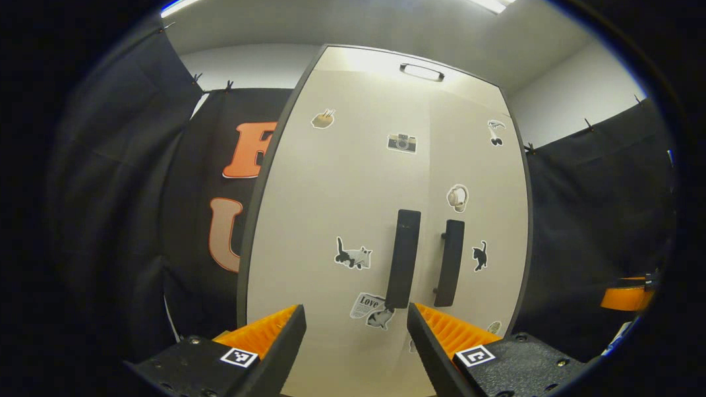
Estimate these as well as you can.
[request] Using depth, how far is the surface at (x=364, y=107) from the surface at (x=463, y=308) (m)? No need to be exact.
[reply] ~0.44 m
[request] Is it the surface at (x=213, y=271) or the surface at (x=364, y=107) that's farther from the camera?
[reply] The surface at (x=213, y=271)
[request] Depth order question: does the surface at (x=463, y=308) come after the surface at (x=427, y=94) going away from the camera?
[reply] Nope
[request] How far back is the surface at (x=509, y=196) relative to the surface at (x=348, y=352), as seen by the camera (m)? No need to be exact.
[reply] ~0.10 m
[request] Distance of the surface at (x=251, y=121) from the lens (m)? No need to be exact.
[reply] ~0.86 m
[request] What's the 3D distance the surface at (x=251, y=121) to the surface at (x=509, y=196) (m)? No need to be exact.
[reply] ~1.04 m
